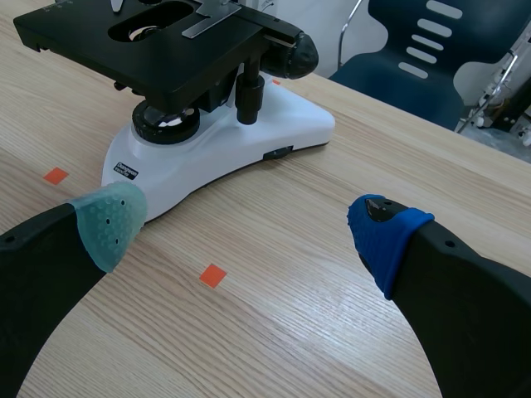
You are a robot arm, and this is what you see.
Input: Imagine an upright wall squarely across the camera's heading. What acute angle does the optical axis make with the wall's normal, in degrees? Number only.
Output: 53
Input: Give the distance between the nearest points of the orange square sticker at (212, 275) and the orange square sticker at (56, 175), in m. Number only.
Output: 0.196
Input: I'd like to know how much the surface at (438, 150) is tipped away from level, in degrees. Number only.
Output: 0
